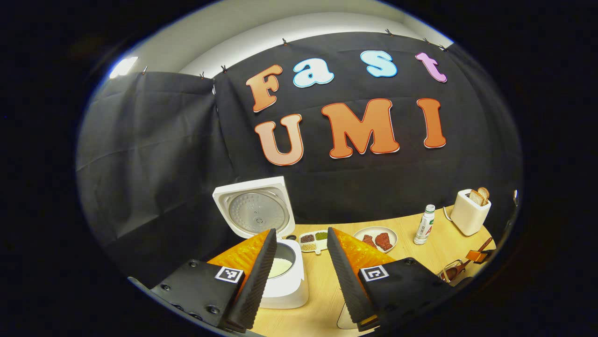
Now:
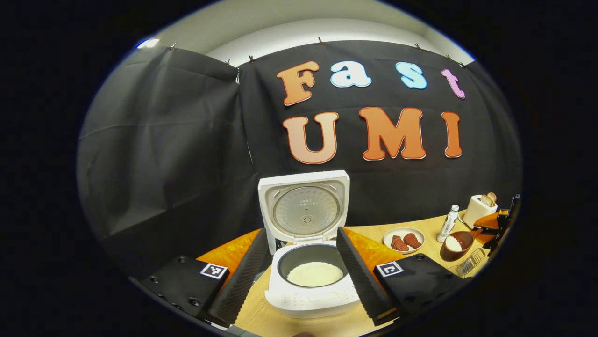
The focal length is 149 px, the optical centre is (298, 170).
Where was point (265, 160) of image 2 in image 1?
[245, 164]
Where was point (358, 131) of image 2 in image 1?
[323, 130]
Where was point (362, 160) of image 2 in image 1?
[329, 159]
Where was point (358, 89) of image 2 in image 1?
[321, 86]
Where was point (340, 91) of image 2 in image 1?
[303, 91]
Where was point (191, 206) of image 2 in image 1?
[180, 212]
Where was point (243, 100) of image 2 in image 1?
[220, 110]
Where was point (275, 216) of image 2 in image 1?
[232, 218]
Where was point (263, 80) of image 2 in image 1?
[235, 89]
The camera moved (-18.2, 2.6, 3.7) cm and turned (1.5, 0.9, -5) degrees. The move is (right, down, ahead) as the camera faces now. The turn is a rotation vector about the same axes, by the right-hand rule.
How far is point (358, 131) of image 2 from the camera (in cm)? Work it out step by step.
Same point in image 1: (323, 130)
Lens distortion: too large to triangulate
Estimated depth ~ 72.1 cm
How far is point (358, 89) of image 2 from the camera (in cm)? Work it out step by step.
Same point in image 1: (321, 86)
Lens distortion: too large to triangulate
Estimated depth ~ 67.2 cm
